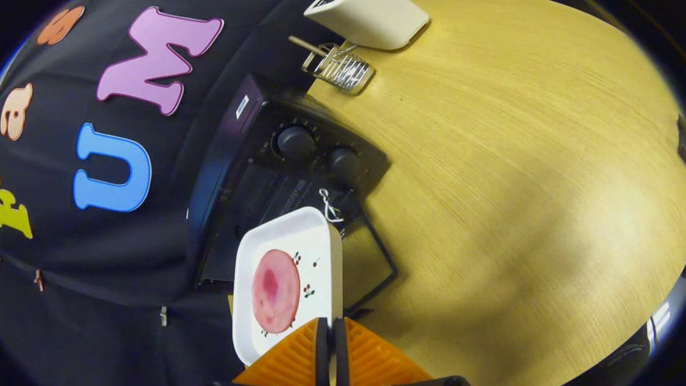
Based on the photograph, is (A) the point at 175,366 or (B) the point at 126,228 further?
(B) the point at 126,228

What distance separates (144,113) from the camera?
54.9 cm

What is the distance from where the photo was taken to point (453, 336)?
0.197 m

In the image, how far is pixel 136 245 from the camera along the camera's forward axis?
2.346ft

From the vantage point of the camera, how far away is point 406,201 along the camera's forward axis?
0.984 feet

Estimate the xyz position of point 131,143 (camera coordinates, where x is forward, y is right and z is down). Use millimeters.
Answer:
(569, -639, -196)

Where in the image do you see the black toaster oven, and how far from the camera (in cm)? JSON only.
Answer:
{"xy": [265, 159], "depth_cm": 24.6}

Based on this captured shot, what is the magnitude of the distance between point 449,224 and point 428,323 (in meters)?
0.122

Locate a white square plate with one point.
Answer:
[318, 238]

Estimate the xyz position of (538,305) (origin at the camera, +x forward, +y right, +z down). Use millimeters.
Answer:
(149, 170, 104)

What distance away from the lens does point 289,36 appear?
0.607 metres

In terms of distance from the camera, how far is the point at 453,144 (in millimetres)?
271

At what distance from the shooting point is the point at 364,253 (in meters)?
0.321

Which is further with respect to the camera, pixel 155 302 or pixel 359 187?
pixel 155 302

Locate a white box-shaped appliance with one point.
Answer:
[371, 11]

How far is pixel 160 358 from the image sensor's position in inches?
20.41

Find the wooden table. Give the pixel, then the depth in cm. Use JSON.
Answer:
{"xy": [514, 183], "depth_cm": 20.5}

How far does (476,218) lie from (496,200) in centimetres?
2.9

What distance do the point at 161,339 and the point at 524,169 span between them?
3.562ft

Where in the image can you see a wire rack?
(339, 69)

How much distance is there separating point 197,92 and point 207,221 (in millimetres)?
564
